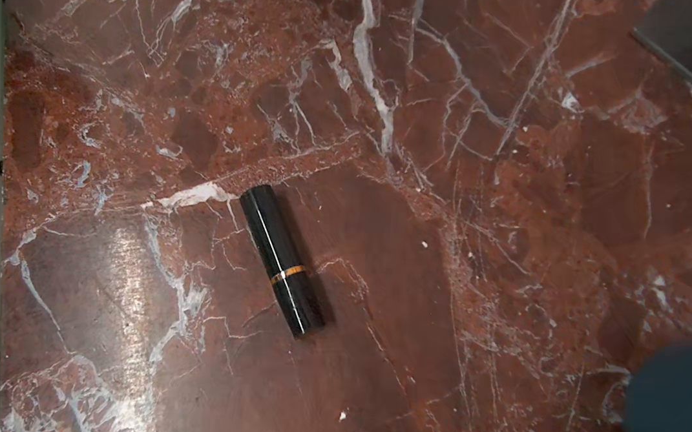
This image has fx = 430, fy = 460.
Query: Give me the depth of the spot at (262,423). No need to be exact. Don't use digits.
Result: twenty-two centimetres
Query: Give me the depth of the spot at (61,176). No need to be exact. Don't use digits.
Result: twenty-five centimetres
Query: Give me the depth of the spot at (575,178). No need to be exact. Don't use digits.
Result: twenty-seven centimetres
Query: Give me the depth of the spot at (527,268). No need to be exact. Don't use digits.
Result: twenty-five centimetres
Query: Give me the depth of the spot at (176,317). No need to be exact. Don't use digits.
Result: twenty-three centimetres
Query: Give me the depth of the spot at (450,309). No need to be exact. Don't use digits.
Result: twenty-four centimetres
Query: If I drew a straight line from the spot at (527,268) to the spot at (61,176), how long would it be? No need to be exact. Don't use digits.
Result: twenty-seven centimetres
